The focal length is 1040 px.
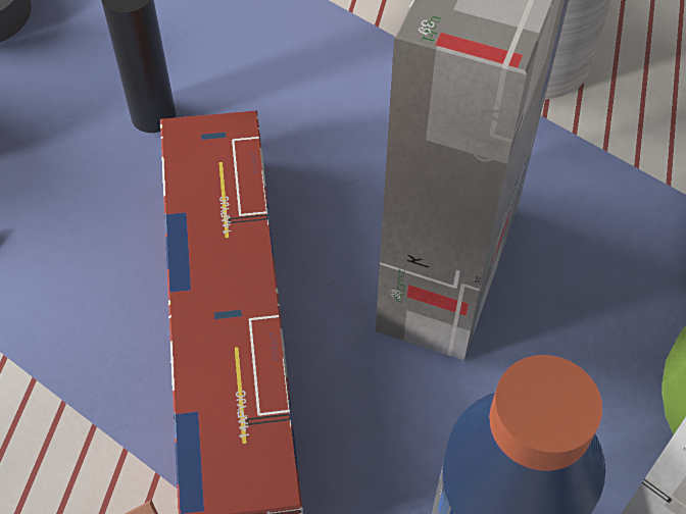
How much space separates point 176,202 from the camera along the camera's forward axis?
1.479ft

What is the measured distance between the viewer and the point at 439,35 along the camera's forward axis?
310mm

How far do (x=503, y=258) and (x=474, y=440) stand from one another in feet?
0.600

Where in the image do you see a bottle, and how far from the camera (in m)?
[527,445], 0.282 m

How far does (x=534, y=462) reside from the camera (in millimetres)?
289

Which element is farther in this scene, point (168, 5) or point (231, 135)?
point (168, 5)

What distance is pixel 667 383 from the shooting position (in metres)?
0.405

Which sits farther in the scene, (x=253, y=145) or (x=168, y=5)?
(x=168, y=5)

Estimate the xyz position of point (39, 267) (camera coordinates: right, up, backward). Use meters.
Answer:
(-0.139, -0.005, -0.478)

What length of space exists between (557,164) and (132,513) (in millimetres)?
267

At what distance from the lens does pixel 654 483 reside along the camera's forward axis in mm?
316

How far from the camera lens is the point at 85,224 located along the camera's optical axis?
49.2 cm

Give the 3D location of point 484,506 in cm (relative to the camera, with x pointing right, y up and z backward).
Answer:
(4.2, -7.5, -31.1)

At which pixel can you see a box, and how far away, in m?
(457, 158), 0.344 m

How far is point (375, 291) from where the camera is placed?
47.2 cm

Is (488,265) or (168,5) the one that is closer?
(488,265)

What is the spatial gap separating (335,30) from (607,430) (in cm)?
26.2

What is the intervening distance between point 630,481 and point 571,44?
0.213 meters

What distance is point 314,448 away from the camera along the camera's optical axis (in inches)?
16.94
